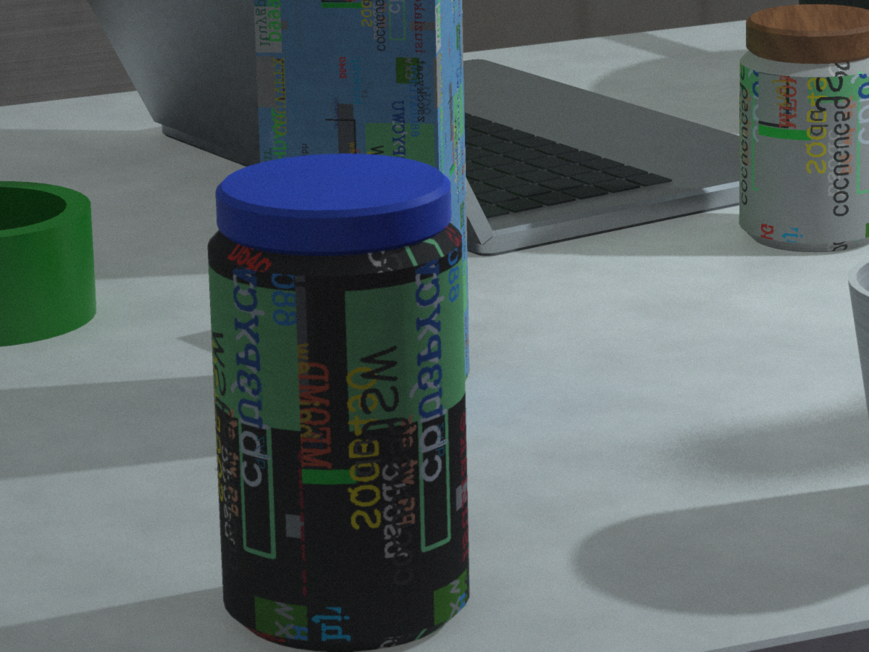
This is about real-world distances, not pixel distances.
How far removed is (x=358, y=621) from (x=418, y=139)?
0.252m

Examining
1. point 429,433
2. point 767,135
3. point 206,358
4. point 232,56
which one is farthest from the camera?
point 232,56

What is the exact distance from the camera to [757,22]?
5.080 feet

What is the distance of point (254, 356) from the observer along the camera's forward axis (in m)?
1.090

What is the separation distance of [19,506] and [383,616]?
204mm

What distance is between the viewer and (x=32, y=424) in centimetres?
134.9

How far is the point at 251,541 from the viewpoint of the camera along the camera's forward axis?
1.112 meters

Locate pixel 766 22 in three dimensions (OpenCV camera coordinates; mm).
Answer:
(150, -137, 1546)

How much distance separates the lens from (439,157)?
1300 millimetres

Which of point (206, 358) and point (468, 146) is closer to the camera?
point (206, 358)

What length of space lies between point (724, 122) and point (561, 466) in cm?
54.9

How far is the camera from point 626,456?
4.252 feet

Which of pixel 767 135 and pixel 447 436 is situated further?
pixel 767 135

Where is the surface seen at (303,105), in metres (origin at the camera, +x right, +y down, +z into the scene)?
(-0.050, -0.084, 1.298)

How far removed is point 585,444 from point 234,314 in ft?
0.832

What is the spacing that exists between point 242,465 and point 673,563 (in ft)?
0.559

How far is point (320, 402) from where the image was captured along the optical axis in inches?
42.75

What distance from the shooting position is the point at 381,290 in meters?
1.078

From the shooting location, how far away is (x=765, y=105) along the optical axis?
1543 mm

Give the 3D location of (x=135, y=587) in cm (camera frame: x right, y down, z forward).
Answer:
(-10.3, 9.0, 117.7)

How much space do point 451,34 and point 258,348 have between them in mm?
273

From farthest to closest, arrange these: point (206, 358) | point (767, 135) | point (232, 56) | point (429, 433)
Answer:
1. point (232, 56)
2. point (767, 135)
3. point (206, 358)
4. point (429, 433)

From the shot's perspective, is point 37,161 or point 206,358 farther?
point 37,161
